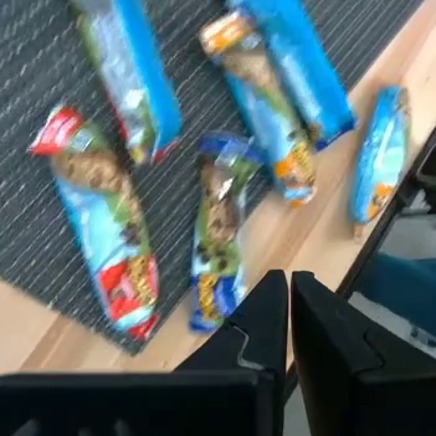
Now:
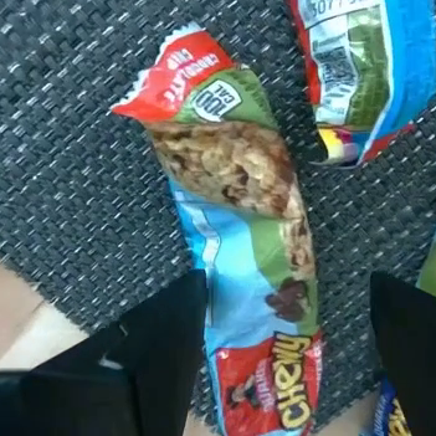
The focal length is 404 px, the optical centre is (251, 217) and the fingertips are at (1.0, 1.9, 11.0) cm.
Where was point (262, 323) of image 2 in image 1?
[119, 250]
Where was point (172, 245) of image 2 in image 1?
[59, 221]
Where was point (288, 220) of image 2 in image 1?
[124, 192]
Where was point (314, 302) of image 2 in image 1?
[145, 235]
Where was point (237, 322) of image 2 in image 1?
[105, 253]
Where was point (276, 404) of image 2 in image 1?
[135, 296]
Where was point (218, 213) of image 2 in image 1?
[86, 196]
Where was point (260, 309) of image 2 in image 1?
[116, 243]
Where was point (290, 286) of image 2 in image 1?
[131, 226]
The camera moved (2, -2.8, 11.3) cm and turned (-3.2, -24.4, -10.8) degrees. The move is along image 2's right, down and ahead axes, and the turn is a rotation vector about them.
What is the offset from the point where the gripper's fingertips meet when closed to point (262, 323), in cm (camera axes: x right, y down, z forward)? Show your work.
Match in image 1: (119, 250)
Lens distortion: small
Corrected for the turn = (119, 250) rotated by (3.2, 24.4, 10.8) degrees = (293, 218)
Shift in y = 218 - 323 = -105 px
Pixels from centre = 218 - 217 = 1 px
Depth = (focal length * move down - pixels from centre * move ahead) / shift = (404 * (-2.8) - 1 * 11.3) / (-105) = (-1131.2 - 11.3) / (-105) = -1142.5 / (-105) = 10.9 cm
Right of the camera = (x - centre x) * depth / focal length = (262 - 251) * 10.9 / 404 = 0.3 cm
Down from the camera = (y - centre y) * depth / focal length = (323 - 217) * 10.9 / 404 = 2.9 cm
From the fingertips = (right, down, depth) - fingertips = (0.3, 2.9, 10.9) - (1.0, 1.9, 11.0) = (-0.7, 1.0, -0.1) cm
Between the fingers? yes
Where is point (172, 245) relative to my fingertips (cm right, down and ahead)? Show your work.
Match in image 1: (59, 221)
Lens distortion: small
Corrected for the turn = (59, 221) rotated by (3.2, 24.4, 10.8) degrees = (247, 182)
Shift in x = 247 - 172 = 75 px
Pixels from centre = 247 - 251 = -4 px
Depth = (focal length * move right - pixels from centre * move ahead) / shift = (404 * 2 - (-4) * 11.3) / 75 = (808 - (-45.2)) / 75 = 853.2 / 75 = 11.4 cm
Right of the camera = (x - centre x) * depth / focal length = (172 - 251) * 11.4 / 404 = -2.2 cm
Down from the camera = (y - centre y) * depth / focal length = (245 - 217) * 11.4 / 404 = 0.8 cm
From the fingertips = (right, down, depth) - fingertips = (-2.2, 0.8, 11.4) - (1.0, 1.9, 11.0) = (-3.2, -1.1, 0.4) cm
Between the fingers? maybe
